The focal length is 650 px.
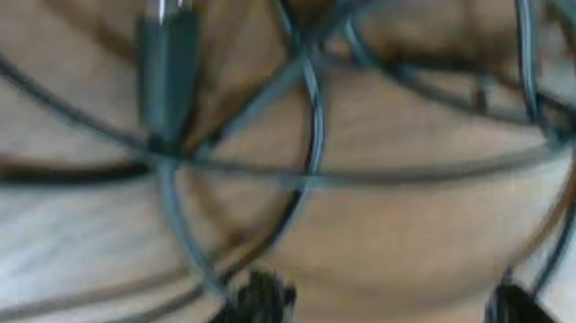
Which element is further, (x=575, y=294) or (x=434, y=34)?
(x=575, y=294)

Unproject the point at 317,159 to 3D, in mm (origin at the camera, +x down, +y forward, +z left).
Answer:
(-1, 170, -8)

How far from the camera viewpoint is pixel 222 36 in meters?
0.153

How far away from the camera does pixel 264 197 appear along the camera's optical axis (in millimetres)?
176

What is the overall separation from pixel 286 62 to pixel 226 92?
0.053ft

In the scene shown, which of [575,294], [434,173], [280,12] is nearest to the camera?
[280,12]

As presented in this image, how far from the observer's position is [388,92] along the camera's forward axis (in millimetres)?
161

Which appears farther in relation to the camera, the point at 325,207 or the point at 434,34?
the point at 325,207

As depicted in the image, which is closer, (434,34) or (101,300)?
(434,34)

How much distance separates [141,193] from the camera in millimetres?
175

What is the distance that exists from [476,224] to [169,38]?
0.322ft

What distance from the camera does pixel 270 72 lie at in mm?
158

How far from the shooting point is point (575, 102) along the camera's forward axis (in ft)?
0.533

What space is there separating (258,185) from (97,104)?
0.044m

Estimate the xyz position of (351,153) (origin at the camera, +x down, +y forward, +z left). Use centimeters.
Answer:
(-0.2, 17.0, -1.7)

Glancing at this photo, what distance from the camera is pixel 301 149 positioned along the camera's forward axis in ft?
0.555

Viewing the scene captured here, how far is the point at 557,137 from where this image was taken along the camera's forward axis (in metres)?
0.168

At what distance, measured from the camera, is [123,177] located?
17.3 centimetres

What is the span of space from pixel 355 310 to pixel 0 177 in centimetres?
10.1

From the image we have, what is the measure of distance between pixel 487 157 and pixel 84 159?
0.104 m

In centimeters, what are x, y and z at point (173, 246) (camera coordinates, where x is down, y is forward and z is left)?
(2.2, 18.4, 3.0)

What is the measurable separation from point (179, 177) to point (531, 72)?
0.310 ft

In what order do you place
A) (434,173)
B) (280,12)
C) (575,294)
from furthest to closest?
(575,294) > (434,173) > (280,12)
